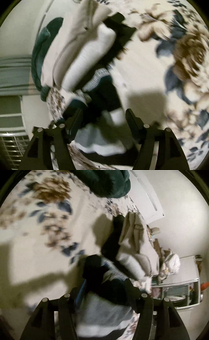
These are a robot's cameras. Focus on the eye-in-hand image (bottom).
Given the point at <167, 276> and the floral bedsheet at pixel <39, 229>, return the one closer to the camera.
floral bedsheet at pixel <39, 229>
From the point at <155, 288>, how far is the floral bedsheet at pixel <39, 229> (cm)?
297.3
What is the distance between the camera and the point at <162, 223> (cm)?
127.3
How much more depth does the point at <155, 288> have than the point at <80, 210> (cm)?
195.4
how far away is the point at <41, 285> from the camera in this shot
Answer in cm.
12.2
